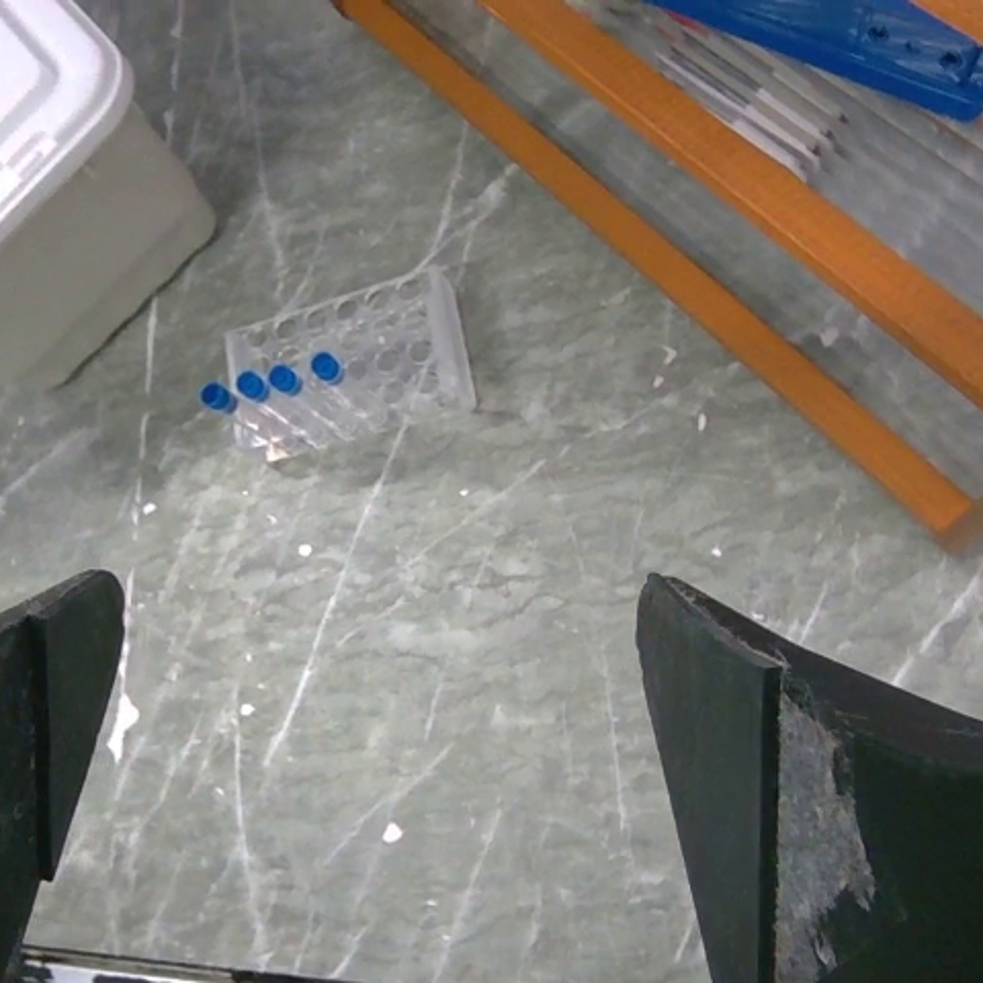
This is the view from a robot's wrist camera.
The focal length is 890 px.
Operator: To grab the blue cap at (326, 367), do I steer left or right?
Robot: left
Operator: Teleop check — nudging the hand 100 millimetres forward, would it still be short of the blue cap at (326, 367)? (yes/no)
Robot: yes
